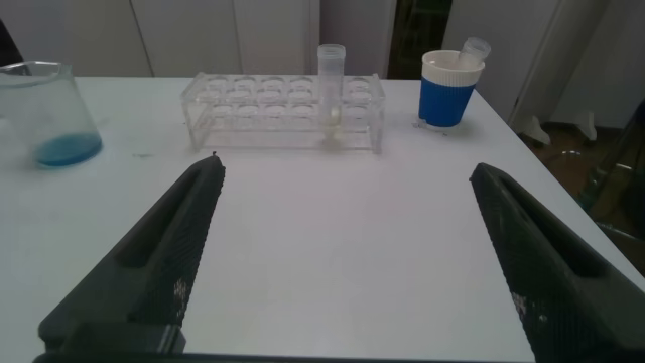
In this image, pixel (x=162, y=110) is behind pixel (x=349, y=212) by roughly 17 cm.
The distance between the lens and pixel (x=290, y=182) is 37 cm.
The image puts pixel (x=281, y=42) at a depth of 112 cm.
Comparing how far pixel (x=467, y=332) and pixel (x=543, y=139) are from the camera, the nearer is pixel (x=467, y=332).
The depth at pixel (x=584, y=108) is 174 cm.
